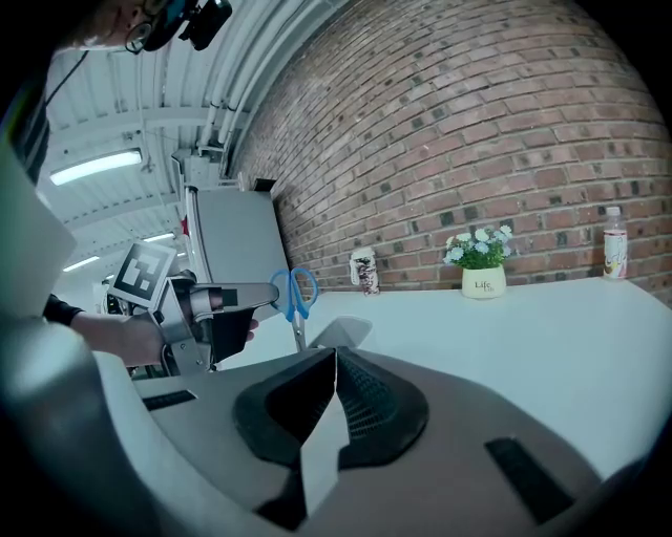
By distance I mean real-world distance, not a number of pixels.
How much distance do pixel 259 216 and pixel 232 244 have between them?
0.262m

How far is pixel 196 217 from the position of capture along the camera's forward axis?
0.667 metres

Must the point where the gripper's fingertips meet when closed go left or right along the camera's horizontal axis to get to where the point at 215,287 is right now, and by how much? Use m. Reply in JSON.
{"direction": "left", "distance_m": 0.123}

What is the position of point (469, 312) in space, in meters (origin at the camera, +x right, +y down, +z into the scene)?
(0.306, 0.098, 0.297)

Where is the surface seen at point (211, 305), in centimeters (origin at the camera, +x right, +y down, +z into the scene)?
(-13.3, 3.8, 14.1)

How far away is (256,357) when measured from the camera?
35.6 cm

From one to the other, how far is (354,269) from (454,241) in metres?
0.366

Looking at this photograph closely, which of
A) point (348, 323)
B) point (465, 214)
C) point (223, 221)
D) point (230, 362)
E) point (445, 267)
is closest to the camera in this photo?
point (348, 323)

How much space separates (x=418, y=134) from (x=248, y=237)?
3.196 feet

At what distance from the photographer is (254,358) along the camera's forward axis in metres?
0.354

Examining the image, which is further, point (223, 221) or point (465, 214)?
point (223, 221)

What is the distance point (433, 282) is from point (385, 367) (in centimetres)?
53.4

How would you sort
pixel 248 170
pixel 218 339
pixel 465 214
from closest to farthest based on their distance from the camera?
pixel 218 339 < pixel 465 214 < pixel 248 170

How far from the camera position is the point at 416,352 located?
24.5cm

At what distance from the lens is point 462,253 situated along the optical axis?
338 mm

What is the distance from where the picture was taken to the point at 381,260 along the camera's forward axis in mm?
637

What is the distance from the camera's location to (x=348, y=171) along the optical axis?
0.630 meters

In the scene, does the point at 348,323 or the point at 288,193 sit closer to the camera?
the point at 348,323

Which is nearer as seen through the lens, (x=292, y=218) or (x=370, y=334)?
(x=370, y=334)

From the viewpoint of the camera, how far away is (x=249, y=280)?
860 mm

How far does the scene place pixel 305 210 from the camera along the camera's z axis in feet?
2.920

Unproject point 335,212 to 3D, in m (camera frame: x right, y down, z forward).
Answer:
(-0.008, -0.277, 0.740)

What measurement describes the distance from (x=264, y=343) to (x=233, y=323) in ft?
1.010

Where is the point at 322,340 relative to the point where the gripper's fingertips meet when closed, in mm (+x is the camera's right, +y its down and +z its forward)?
(-17, 64, 143)

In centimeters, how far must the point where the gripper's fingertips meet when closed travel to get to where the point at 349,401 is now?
4.1

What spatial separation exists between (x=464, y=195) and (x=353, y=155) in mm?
461

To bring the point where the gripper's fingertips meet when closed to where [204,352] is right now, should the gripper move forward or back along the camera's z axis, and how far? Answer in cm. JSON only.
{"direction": "forward", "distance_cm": 3.1}
